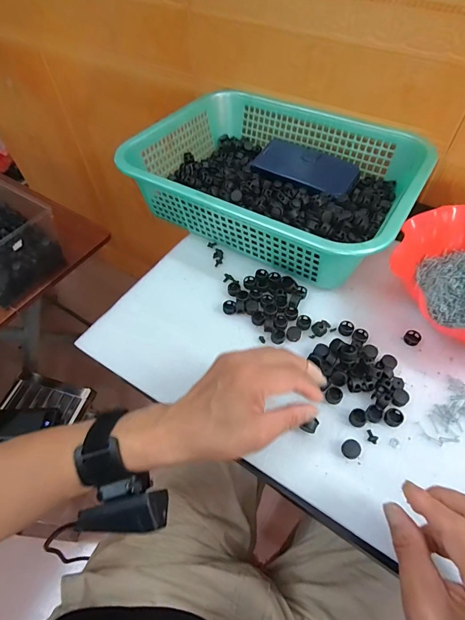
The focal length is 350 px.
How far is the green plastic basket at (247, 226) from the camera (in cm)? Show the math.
Endpoints: (142, 131), (396, 239)
True size ≈ 40.7 cm
Size in the image = √((396 − 142)² + (239 − 131)²) = 276 px
Depth = focal length × true size / size in the image = 350 × 40.7 / 276 = 51.6 cm
